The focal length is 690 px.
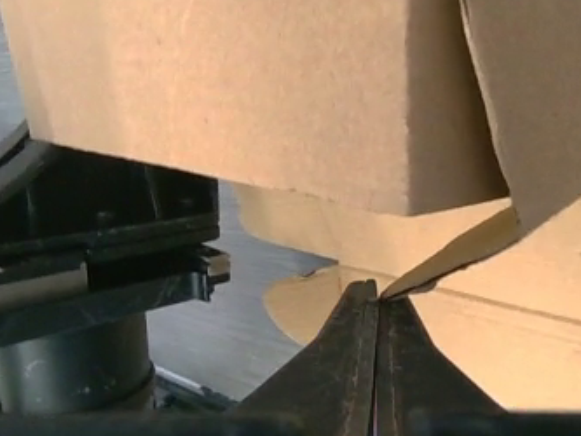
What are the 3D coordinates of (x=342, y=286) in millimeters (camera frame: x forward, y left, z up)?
(318, -25, -32)

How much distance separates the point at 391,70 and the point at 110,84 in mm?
100

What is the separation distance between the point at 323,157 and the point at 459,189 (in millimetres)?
24

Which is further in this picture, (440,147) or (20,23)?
(20,23)

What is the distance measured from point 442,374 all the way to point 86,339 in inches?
6.44

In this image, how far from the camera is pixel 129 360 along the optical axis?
243 millimetres

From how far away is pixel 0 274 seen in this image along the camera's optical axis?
209 millimetres

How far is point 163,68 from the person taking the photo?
5.91 inches

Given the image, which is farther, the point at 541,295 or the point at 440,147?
the point at 541,295

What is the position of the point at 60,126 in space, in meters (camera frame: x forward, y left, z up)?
(0.212, 0.067, 0.027)

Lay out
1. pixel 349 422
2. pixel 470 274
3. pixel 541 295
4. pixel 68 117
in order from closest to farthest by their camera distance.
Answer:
pixel 349 422
pixel 68 117
pixel 541 295
pixel 470 274

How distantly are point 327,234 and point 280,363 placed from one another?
13.4 cm

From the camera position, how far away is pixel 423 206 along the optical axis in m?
0.097

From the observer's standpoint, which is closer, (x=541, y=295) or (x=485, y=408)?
(x=485, y=408)

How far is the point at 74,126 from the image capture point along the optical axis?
0.202 meters

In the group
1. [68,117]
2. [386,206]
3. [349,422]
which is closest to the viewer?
[349,422]

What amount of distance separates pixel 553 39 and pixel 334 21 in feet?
0.111

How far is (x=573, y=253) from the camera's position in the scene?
0.218 meters

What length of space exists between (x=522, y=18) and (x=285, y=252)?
0.267 metres

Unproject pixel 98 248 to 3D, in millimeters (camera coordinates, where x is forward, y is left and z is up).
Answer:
(229, 60, -10)

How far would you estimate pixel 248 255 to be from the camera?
386 millimetres

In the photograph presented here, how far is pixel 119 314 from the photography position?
0.744 ft

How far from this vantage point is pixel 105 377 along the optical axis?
0.237 meters
